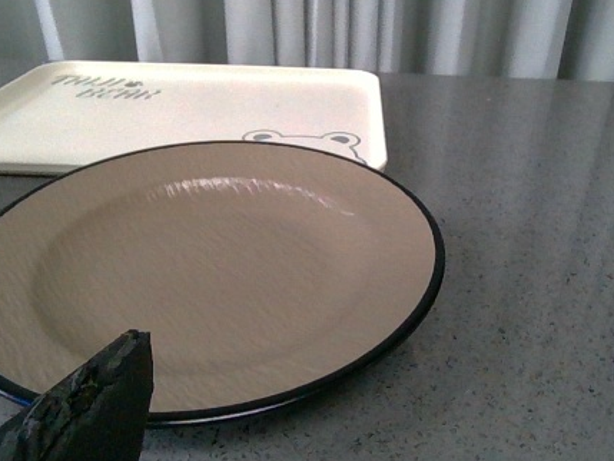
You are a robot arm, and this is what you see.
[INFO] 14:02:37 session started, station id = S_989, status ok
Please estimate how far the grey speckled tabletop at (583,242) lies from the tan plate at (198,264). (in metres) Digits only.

0.243

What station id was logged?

The logged station id is S_989.

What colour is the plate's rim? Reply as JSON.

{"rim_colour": "black"}

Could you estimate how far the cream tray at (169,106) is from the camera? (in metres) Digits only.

0.579

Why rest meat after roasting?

Resting lets the juices settle so the meat stays moist when cut.

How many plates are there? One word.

One

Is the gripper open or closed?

I can't tell, as only part of the gripper is in view.

